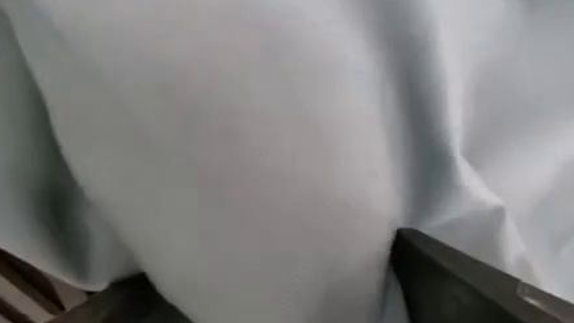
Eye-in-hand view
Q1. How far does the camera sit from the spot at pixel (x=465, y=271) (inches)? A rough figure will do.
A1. 3 inches

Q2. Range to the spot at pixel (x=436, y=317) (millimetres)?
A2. 85 millimetres

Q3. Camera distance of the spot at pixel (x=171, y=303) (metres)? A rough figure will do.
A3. 0.07 metres

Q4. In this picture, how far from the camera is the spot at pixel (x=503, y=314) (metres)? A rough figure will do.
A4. 0.07 metres

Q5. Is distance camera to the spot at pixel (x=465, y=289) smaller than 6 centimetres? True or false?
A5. false

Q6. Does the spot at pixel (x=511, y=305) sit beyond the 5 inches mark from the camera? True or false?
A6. false

